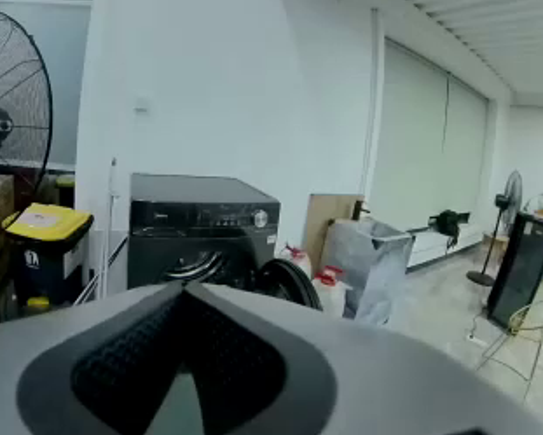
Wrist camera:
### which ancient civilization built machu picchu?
the inca

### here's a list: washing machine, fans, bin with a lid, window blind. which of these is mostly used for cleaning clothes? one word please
washer

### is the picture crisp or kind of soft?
it's kind of soft and a bit blurry, especially up close at the bottom.

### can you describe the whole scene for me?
it's a bright room with white walls and a shiny pale floor, with a dark front-loading washing machine against the wall. there's a bin with a yellow lid on the left, some bottles and a grey bin near the middle, and fans on both sides. part of a gripper fills the bottom of the view.

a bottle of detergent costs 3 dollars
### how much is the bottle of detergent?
the bottle of detergent costs 3 dollars.

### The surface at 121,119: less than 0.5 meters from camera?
No.

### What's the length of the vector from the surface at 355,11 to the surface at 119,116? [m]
2.08 meters.

